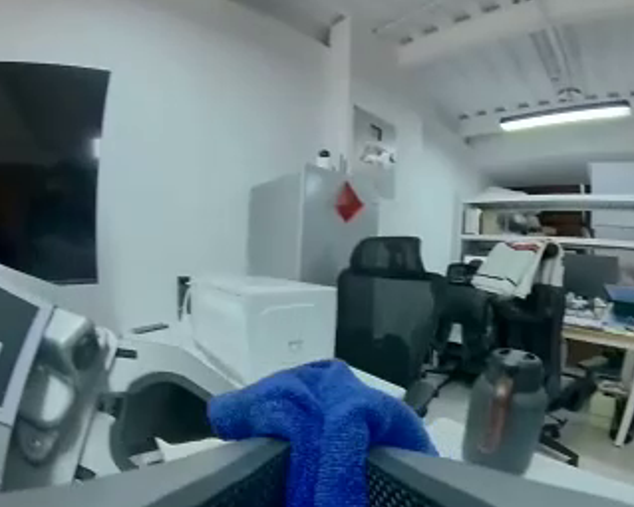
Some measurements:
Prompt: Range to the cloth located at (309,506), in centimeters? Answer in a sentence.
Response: The distance between the lens and the cloth located at (309,506) is 8.3 centimeters.

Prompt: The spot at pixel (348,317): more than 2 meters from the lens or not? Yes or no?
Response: No

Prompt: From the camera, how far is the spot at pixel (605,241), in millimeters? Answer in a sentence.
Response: The distance between the lens and the spot at pixel (605,241) is 2118 millimeters.

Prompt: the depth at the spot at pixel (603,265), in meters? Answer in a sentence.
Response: From the viewpoint of this photo, the spot at pixel (603,265) is 1.923 meters away.

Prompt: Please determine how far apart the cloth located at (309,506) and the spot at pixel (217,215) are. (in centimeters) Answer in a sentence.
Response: The segment joining the cloth located at (309,506) and the spot at pixel (217,215) has a length of 168.6 centimeters.

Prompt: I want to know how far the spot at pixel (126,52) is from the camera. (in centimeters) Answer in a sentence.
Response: The spot at pixel (126,52) sits 129.1 centimeters from the camera.

